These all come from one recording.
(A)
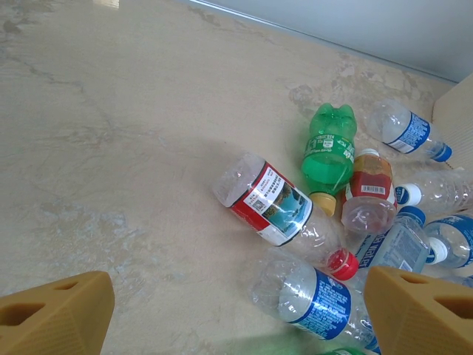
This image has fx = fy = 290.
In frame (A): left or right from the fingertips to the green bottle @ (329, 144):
right
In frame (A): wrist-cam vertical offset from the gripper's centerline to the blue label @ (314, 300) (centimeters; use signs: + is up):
-13.5
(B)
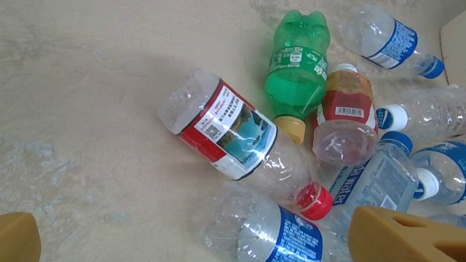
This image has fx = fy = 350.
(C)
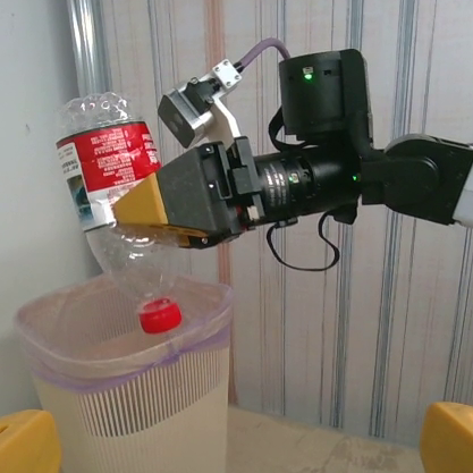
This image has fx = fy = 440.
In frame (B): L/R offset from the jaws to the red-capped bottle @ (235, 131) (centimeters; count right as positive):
3.6
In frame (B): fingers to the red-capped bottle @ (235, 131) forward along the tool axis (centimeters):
16.4
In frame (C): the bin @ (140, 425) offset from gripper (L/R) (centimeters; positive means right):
-10.6
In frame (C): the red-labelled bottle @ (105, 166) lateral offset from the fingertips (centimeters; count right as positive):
-8.8
